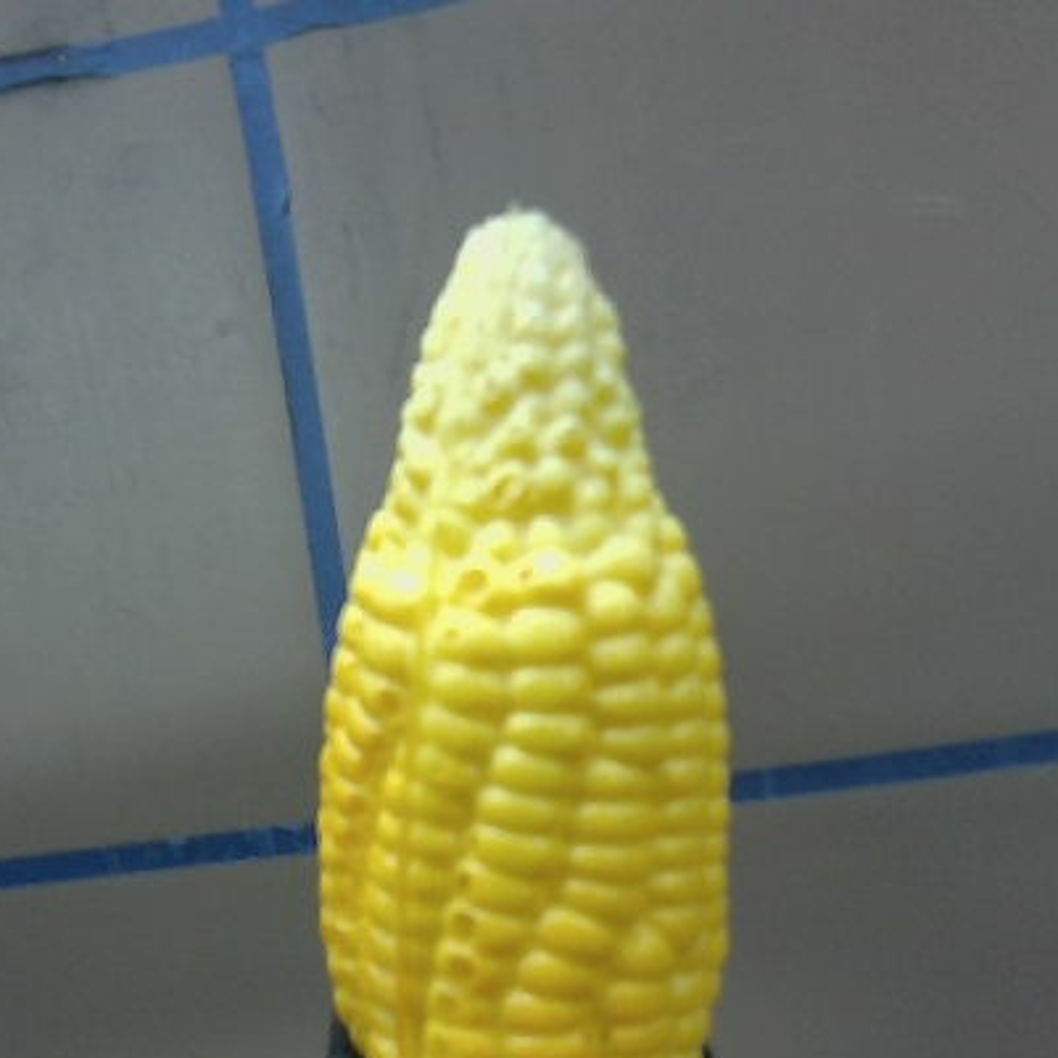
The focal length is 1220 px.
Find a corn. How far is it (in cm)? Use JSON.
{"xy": [526, 758], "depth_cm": 11.3}
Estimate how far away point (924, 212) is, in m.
0.339
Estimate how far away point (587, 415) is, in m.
0.115
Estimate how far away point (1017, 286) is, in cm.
34.0
